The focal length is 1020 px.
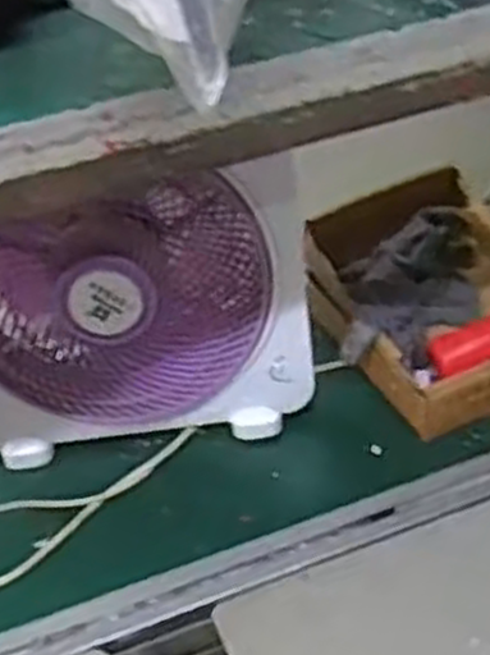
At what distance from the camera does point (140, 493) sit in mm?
880

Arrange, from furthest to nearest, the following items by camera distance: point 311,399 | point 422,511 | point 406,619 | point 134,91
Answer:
1. point 311,399
2. point 422,511
3. point 406,619
4. point 134,91

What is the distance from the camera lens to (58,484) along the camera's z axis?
35.52 inches

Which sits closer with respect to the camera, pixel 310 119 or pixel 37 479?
pixel 310 119

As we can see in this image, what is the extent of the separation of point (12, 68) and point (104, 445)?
400 mm

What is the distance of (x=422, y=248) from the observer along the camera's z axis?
0.957 meters

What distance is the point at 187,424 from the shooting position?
0.924 metres

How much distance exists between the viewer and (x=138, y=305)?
0.824 meters

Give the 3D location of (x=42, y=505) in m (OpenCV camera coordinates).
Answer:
(-0.175, 0.155, 0.881)

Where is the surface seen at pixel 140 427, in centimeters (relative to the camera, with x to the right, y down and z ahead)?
(-9.6, 9.2, 93.3)

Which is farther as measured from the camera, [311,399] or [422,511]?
[311,399]

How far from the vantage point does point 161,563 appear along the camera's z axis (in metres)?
0.827

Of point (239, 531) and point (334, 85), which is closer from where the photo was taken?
point (334, 85)

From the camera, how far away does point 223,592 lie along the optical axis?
79.0 centimetres

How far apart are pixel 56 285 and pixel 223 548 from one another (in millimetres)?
251

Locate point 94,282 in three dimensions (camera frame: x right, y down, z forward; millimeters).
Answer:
(-118, -35, 811)

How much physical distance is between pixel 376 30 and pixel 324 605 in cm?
41.6

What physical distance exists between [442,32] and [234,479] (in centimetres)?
42.2

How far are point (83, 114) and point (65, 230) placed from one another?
26.6 cm

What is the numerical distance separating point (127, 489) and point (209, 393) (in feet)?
0.359

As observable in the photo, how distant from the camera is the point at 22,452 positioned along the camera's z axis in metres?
0.923

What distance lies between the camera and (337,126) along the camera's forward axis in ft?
2.081

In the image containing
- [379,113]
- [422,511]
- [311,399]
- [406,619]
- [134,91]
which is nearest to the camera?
[134,91]
